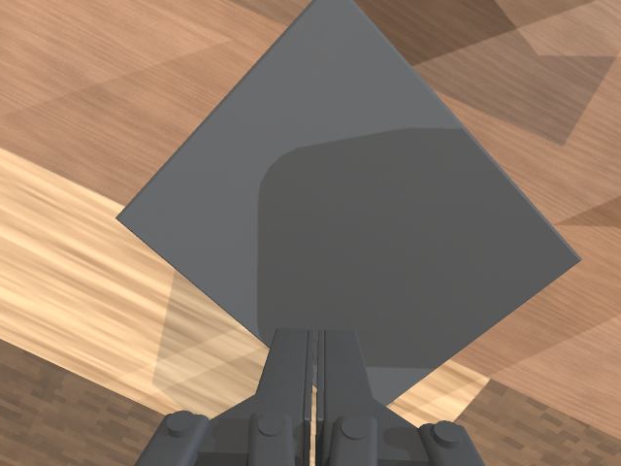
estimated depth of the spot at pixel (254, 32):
20.6 cm
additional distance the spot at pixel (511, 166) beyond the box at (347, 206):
9.6 cm
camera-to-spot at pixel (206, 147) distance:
12.4 cm
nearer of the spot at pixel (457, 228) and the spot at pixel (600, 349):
the spot at pixel (457, 228)
